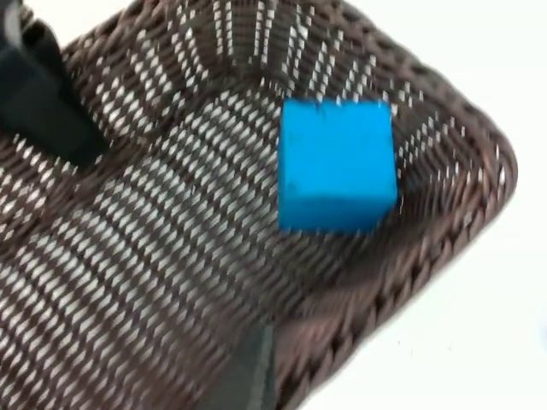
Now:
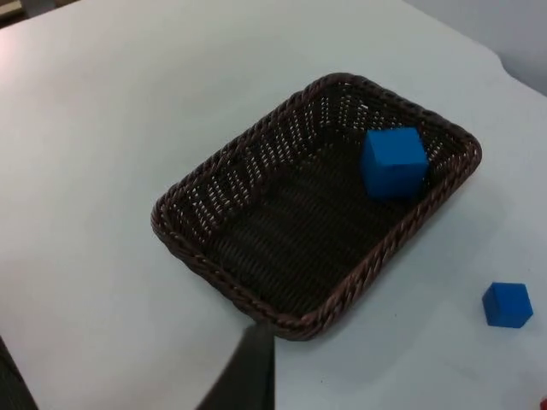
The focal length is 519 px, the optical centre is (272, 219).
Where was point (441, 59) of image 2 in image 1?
out of view
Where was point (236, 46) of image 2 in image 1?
out of view
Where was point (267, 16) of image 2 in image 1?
out of view
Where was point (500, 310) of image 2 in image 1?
out of view
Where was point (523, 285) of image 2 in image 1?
out of view
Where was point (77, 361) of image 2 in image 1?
out of view
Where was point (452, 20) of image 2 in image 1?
out of view
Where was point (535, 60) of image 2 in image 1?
out of view
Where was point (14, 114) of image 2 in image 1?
out of view
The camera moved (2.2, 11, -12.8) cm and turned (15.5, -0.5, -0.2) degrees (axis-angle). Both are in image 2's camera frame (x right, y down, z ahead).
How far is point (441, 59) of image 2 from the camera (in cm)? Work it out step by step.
Same point in image 1: out of view, so can't triangulate
Depth ≈ 71.6 cm
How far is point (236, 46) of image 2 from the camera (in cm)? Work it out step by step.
Same point in image 1: out of view, so can't triangulate
Depth ≈ 73.2 cm
